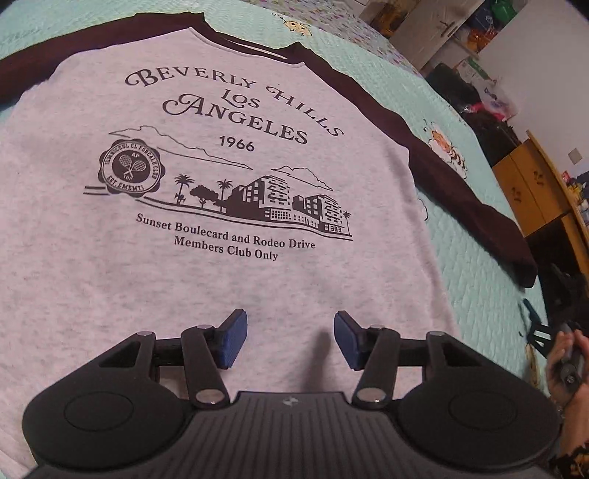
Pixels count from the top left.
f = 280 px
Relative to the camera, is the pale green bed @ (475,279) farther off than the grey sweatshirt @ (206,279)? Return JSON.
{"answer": true}
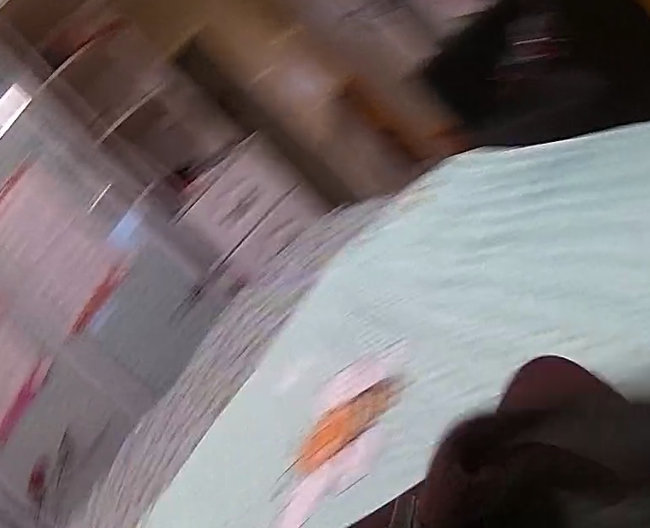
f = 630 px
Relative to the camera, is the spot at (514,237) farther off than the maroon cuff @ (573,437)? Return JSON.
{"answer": true}
